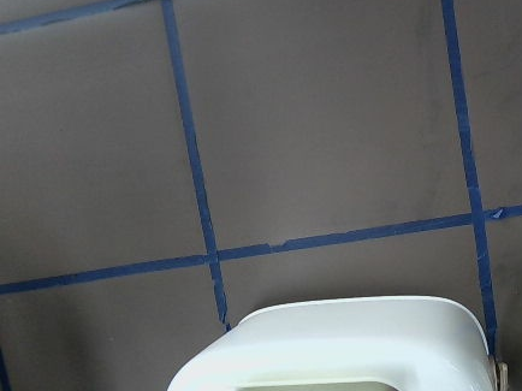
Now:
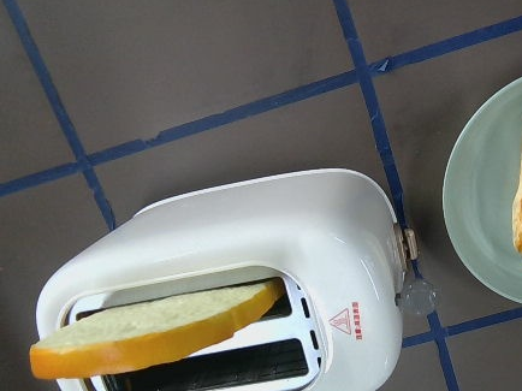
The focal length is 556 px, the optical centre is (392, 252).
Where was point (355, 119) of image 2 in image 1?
[464, 256]
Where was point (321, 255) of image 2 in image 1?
[441, 382]
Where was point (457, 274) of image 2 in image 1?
out of view
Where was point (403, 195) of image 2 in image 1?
[497, 330]
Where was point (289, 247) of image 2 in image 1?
[409, 367]
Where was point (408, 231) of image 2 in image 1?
[502, 365]
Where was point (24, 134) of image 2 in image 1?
[168, 224]
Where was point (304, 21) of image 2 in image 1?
[434, 166]
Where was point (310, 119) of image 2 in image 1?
[423, 250]
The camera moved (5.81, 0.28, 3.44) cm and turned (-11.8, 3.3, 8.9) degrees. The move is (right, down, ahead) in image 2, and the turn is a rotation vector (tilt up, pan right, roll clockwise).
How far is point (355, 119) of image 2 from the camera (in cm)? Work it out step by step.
Match in image 1: (464, 256)
Lens distortion: small
Corrected for the turn = (464, 256) rotated by (11.8, -3.3, -8.9) degrees = (424, 132)
Shift in x = 424 - 355 = 69 px
Pixels from centre = 424 - 392 = 32 px
Depth = (focal length × move right - pixels from centre × move ahead) / shift = (556 × 5.81 - 32 × 3.44) / 69 = (3230.36 - 110.08) / 69 = 3120.28 / 69 = 45.2 cm
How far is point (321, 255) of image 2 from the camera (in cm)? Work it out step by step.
Match in image 1: (441, 382)
Lens distortion: small
Corrected for the turn = (441, 382) rotated by (11.8, -3.3, -8.9) degrees = (418, 259)
Shift in x = 418 - 321 = 97 px
Pixels from centre = 418 - 392 = 26 px
Depth = (focal length × move right - pixels from centre × move ahead) / shift = (556 × 5.81 - 26 × 3.44) / 97 = (3230.36 - 89.44) / 97 = 3140.92 / 97 = 32.4 cm
